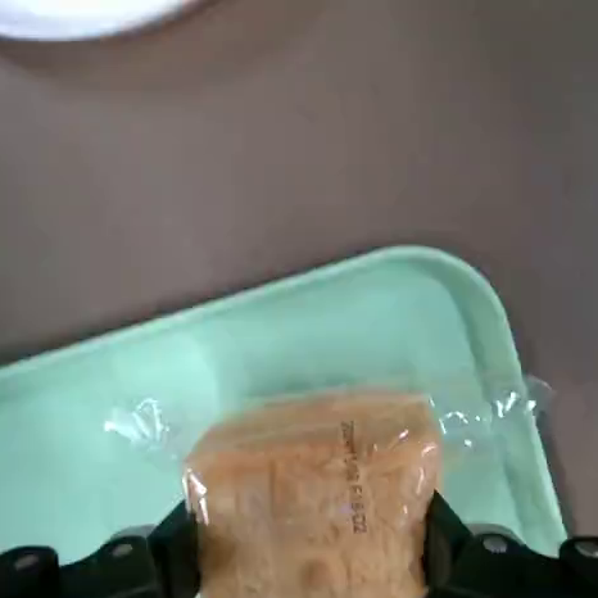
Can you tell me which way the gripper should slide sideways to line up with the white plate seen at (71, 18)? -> left
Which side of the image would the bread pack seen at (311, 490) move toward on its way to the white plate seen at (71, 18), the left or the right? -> left
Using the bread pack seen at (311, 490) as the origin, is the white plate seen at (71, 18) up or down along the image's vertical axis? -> up
